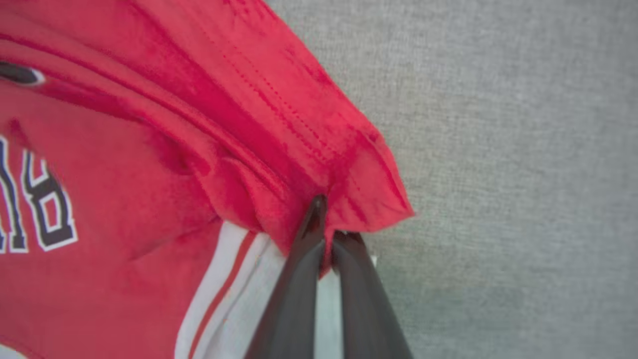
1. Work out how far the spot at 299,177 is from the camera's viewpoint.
93mm
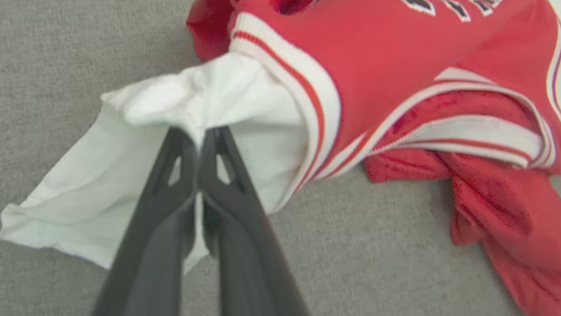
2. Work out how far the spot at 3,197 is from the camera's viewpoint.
189mm
